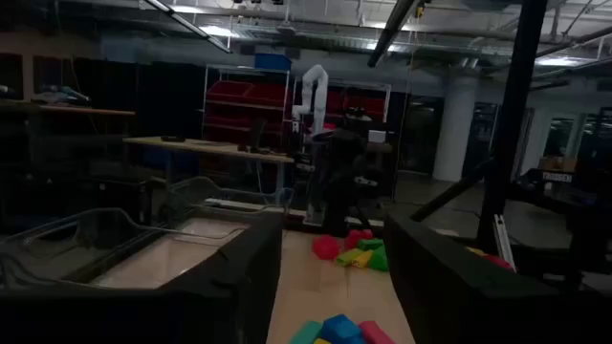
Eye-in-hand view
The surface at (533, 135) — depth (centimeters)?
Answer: roughly 417.2cm
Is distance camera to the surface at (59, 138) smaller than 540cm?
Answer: yep
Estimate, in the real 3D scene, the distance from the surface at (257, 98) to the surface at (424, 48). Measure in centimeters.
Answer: roughly 246.3cm
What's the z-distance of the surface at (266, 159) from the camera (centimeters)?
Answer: roughly 285.7cm
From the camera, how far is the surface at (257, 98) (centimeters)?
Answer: roughly 346.8cm
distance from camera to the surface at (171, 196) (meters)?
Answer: roughly 0.711m
